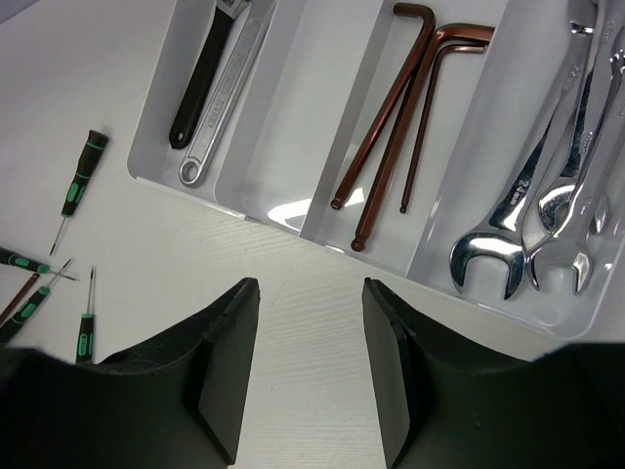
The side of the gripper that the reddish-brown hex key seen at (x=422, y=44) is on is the right.
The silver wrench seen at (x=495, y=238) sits 15.9cm from the gripper's fingertips.
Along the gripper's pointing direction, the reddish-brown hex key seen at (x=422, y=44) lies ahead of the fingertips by 19.6cm.
